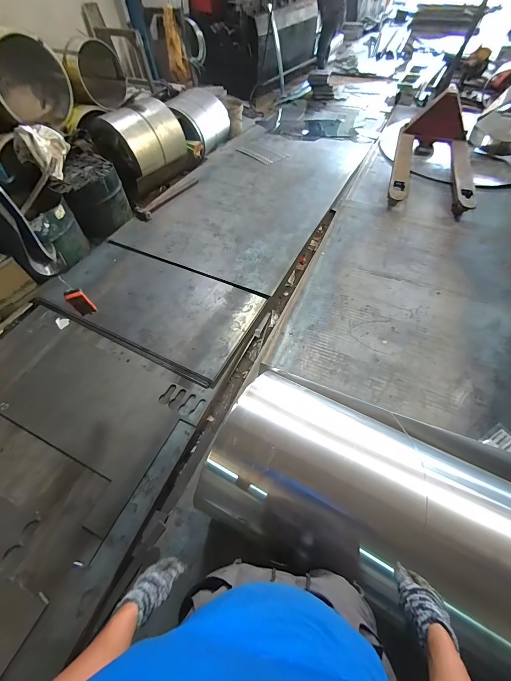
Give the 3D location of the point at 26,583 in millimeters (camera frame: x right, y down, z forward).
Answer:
(-866, 919, 1095)

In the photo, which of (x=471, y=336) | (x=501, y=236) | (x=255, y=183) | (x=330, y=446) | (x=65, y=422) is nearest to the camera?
(x=330, y=446)

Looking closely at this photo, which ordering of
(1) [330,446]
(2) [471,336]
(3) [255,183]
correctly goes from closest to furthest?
1. (1) [330,446]
2. (2) [471,336]
3. (3) [255,183]

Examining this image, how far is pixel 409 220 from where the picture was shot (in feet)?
7.275

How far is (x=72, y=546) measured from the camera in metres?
1.169

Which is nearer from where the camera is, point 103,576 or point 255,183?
point 103,576

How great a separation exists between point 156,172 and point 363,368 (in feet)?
7.483

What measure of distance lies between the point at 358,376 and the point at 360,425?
1.977 ft

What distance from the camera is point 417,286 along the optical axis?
1.870 meters

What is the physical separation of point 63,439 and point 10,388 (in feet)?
1.451

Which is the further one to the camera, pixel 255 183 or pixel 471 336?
pixel 255 183

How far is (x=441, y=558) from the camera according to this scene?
781 millimetres

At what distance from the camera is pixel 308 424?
3.152 ft

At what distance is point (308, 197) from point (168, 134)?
1.241m

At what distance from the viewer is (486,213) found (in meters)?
2.106

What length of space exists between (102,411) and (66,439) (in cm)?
20.3

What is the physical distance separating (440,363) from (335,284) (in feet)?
2.582

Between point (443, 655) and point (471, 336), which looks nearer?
point (443, 655)

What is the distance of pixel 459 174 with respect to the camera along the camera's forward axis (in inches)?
84.55

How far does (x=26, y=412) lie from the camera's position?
4.895 feet

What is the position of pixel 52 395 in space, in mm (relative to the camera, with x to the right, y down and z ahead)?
(-1090, 292, 1553)

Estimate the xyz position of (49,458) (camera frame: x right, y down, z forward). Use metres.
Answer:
(-0.986, 0.561, 1.382)

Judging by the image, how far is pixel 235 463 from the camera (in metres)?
0.911
